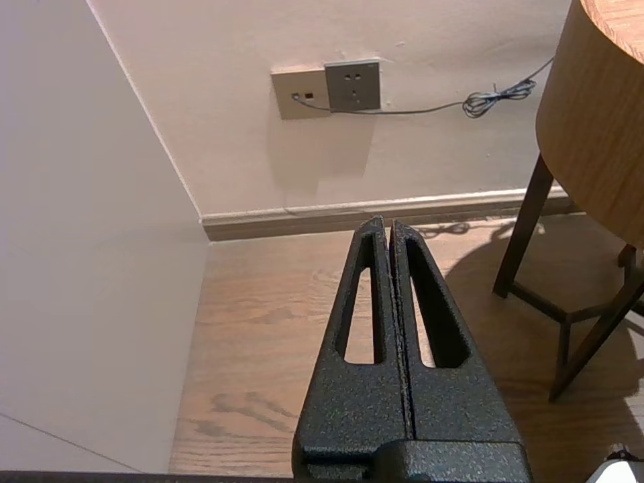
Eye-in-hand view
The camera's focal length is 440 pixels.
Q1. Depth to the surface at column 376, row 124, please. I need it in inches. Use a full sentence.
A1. The estimated depth of the surface at column 376, row 124 from the camera is 29.8 inches.

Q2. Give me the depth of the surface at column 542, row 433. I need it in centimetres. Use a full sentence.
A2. Seen from the camera, the surface at column 542, row 433 lies at a depth of 65.3 centimetres.

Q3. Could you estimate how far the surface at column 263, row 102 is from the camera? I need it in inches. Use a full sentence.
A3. Looking through the camera, the surface at column 263, row 102 is about 28.4 inches away.

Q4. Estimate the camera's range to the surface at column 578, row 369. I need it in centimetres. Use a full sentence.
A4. From the viewpoint of this photo, the surface at column 578, row 369 is 61.6 centimetres away.

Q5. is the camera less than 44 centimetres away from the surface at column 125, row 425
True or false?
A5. false

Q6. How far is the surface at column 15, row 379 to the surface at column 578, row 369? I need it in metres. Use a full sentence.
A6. In the real scene, the surface at column 15, row 379 and the surface at column 578, row 369 are separated by 0.692 metres, point to point.

